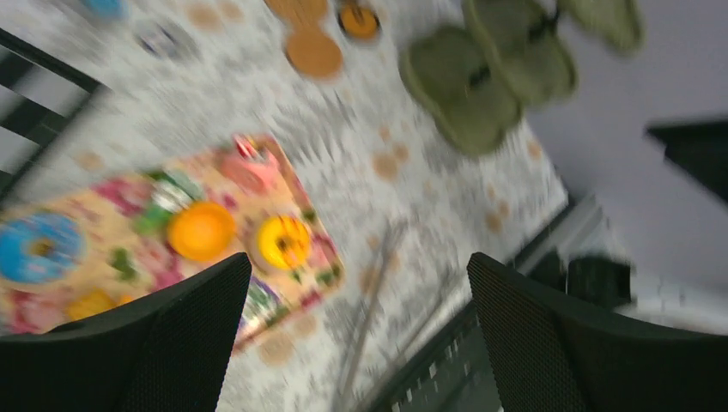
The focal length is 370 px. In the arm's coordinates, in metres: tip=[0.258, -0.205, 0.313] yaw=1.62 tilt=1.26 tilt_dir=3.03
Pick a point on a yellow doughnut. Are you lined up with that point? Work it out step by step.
Yellow doughnut: pixel (284, 238)
Spot straight below the gripper: (236, 309)
Gap right in the picture ≈ 0.039 m
Gap up in the picture ≈ 0.079 m
Picture right, in the arm's axes = (cos(yaw), sin(yaw)) = (cos(1.62), sin(1.62)) = (-0.049, 0.999)
Picture up, in the arm's axes = (-sin(yaw), cos(yaw)) = (-0.999, -0.049)
Move = gap right * picture right + gap up * picture up = 0.039 * (-0.049, 0.999) + 0.079 * (-0.999, -0.049) = (-0.081, 0.035) m
Target = tip + move = (0.258, -0.205) + (-0.081, 0.035) = (0.177, -0.170) m
Length of the move = sqrt((-0.081)^2 + 0.035^2) = 0.088 m
Lined up (within 0.02 m)? 0.088 >= 0.02, so no
